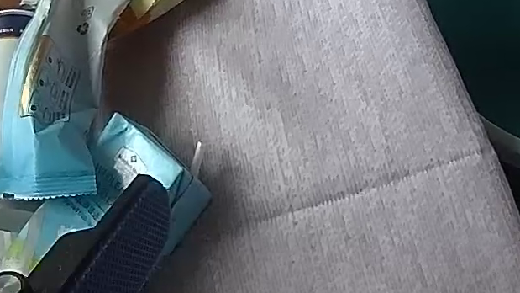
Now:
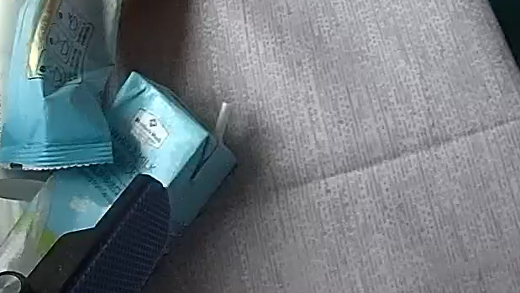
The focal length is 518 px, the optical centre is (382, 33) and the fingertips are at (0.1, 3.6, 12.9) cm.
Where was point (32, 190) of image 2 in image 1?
[22, 221]
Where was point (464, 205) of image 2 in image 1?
[422, 235]
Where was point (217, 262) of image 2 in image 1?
[194, 291]
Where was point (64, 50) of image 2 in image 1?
[53, 91]
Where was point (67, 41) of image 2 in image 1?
[56, 84]
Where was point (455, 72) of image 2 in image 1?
[413, 113]
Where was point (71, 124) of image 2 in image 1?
[59, 158]
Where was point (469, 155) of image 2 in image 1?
[426, 188]
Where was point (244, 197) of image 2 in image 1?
[218, 231]
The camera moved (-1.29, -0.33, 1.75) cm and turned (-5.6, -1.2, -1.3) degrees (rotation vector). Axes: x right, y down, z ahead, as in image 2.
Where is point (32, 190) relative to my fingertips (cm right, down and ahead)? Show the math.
Match in image 1: (22, 221)
Lens distortion: too large to triangulate
Depth by eye ≈ 18.2 cm
Right of the camera ≈ -15.4 cm
Down from the camera ≈ 6.9 cm
Offset = (right, down, depth) - fingertips = (-15.4, 6.9, 18.2) - (0.1, 3.6, 12.9) = (-15.5, 3.3, 5.3) cm
Would the fingertips close on that exact spot? no
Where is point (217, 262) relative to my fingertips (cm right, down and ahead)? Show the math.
Match in image 1: (194, 291)
Lens distortion: too large to triangulate
Depth by eye ≈ 18.9 cm
Right of the camera ≈ -6.7 cm
Down from the camera ≈ 9.3 cm
Offset = (right, down, depth) - fingertips = (-6.7, 9.3, 18.9) - (0.1, 3.6, 12.9) = (-6.8, 5.7, 6.0) cm
Would the fingertips close on that exact spot? no
